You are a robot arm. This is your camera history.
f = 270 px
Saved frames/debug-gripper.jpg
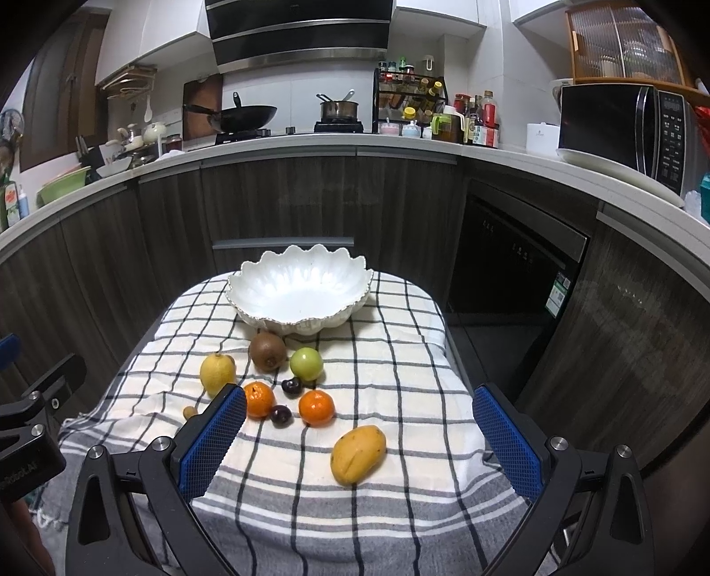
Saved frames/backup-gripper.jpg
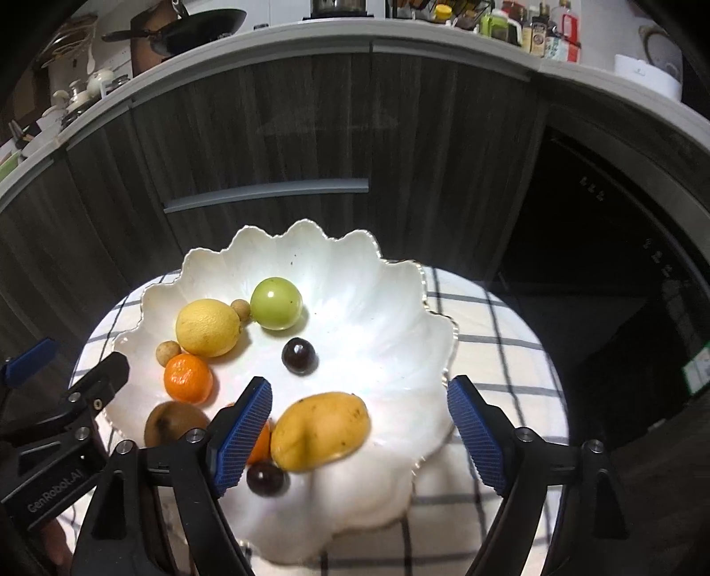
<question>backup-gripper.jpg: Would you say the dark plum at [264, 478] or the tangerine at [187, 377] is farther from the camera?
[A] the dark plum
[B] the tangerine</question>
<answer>[B]</answer>
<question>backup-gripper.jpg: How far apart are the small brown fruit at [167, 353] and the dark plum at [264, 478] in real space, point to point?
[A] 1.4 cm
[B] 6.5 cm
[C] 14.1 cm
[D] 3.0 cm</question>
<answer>[C]</answer>
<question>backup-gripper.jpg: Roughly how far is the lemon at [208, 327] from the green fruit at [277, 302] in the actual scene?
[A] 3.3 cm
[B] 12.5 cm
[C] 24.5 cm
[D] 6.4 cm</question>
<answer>[D]</answer>
